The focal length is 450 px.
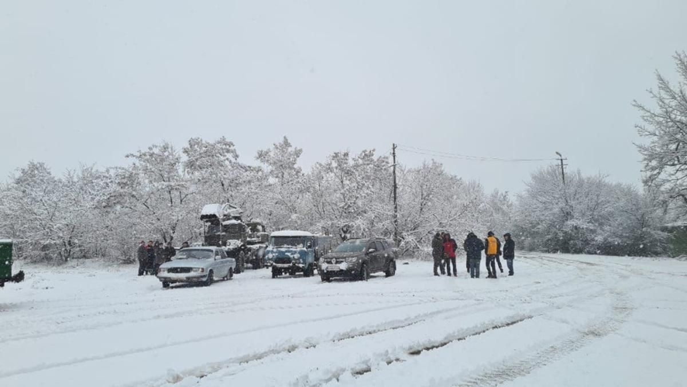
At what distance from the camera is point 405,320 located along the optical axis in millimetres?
8523

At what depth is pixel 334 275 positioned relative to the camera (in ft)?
55.6

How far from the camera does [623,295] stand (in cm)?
1183

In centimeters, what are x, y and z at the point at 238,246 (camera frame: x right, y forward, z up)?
(-571, 2445, -288)

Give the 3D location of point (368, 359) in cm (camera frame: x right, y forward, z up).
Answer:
(32, 584, -216)

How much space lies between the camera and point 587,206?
39281 millimetres

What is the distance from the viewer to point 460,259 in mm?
35312

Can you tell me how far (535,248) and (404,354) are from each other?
46.7m

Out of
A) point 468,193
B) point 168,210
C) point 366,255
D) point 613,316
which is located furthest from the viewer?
point 468,193

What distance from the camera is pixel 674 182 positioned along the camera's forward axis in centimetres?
2581

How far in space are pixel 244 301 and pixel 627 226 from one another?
34.1 metres

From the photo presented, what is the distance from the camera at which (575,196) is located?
40.8 m

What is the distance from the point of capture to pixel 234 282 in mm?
17859

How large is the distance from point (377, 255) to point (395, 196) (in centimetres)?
1615

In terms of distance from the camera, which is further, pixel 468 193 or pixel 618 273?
pixel 468 193

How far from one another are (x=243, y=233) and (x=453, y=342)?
21017mm

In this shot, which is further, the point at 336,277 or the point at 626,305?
the point at 336,277

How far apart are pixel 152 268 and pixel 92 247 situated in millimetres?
22483

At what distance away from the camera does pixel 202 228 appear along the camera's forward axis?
3822 centimetres

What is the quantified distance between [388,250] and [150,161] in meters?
26.7

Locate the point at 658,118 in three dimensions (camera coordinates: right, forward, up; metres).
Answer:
(18.20, 26.05, 4.36)

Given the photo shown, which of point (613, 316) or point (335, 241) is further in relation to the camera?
point (335, 241)

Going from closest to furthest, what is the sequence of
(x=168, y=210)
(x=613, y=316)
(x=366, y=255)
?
(x=613, y=316), (x=366, y=255), (x=168, y=210)
